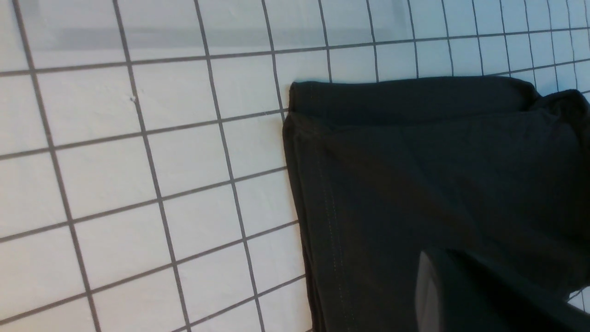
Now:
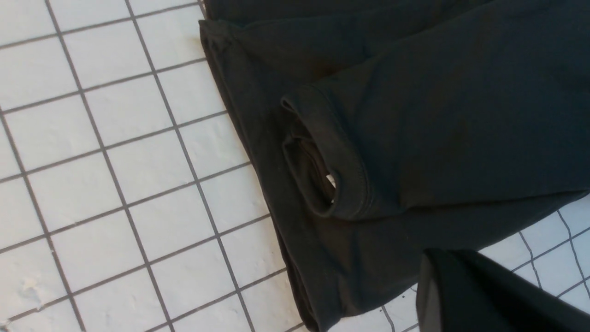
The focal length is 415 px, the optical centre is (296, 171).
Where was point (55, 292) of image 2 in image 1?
out of view
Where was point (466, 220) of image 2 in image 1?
out of view
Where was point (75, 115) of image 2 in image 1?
out of view
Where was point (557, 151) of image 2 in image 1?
out of view
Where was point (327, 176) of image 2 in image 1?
out of view
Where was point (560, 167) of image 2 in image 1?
out of view
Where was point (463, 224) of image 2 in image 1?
out of view
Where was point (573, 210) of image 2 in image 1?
out of view
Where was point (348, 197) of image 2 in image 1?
out of view
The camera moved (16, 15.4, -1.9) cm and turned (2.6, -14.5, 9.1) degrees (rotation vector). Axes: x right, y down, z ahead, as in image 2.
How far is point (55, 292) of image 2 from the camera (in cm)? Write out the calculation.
In image 1: out of view, so can't triangulate
Estimated depth ≈ 25.4 cm
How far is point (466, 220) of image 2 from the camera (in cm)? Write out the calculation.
In image 1: out of view, so can't triangulate
Estimated depth ≈ 30.2 cm
